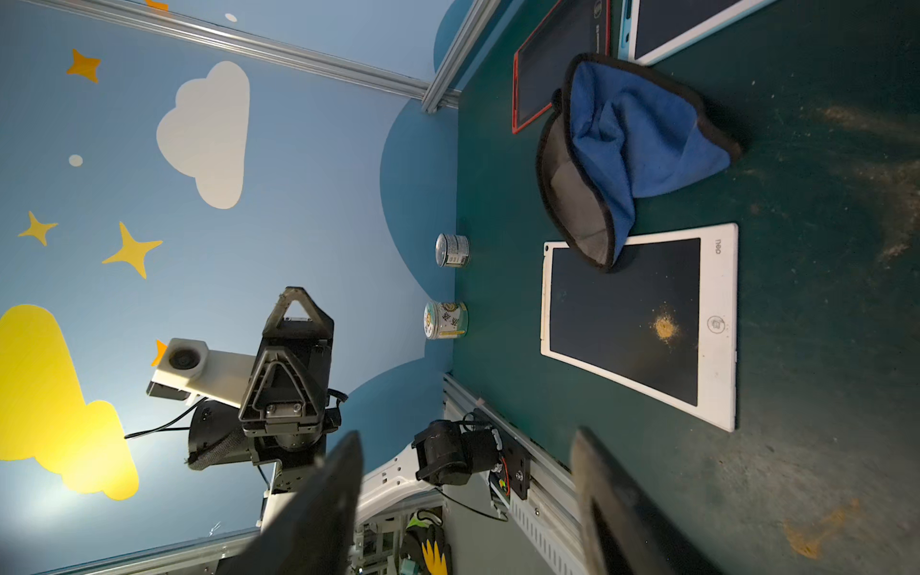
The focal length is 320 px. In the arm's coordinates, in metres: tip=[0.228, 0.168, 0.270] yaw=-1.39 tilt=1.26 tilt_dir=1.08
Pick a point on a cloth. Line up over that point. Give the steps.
Cloth: pixel (643, 144)
Where the gripper would land: (870, 392)
Offset right in the picture ≈ -0.116 m
Offset up in the picture ≈ 0.205 m
Picture right, in the arm's axes = (cos(yaw), sin(yaw)) = (cos(-1.39), sin(-1.39)) = (0.180, -0.984)
Picture up, in the arm's axes = (-sin(yaw), cos(yaw)) = (0.984, 0.180)
Move = offset right * picture right + offset up * picture up = -0.116 * (0.180, -0.984) + 0.205 * (0.984, 0.180) = (0.181, 0.151) m
New position = tip + move = (0.228, 0.168) + (0.181, 0.151) = (0.409, 0.319) m
Length of the move = sqrt(0.181^2 + 0.151^2) = 0.236 m
Lined up already (within 0.02 m)? 0.236 >= 0.02, so no
